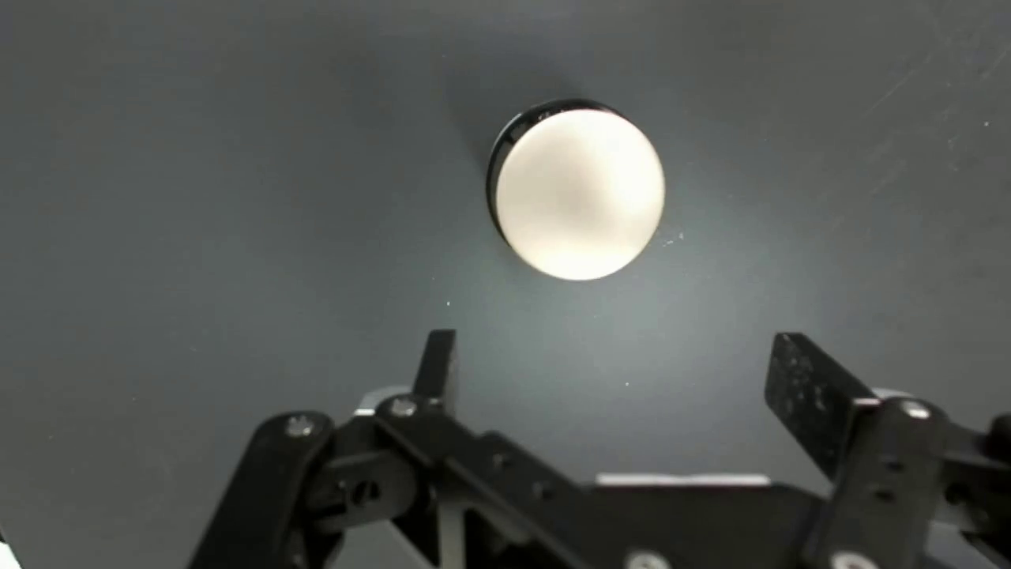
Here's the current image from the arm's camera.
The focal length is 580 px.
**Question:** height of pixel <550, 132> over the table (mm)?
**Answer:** 117 mm

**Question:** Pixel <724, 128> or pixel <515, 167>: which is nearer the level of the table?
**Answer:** Pixel <724, 128>

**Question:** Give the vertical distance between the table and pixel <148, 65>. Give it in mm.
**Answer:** 0 mm

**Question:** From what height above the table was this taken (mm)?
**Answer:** 303 mm

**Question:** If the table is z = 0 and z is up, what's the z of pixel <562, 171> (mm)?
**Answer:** 119 mm

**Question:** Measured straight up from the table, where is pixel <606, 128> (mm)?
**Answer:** 119 mm

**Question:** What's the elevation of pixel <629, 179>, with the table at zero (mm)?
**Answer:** 120 mm

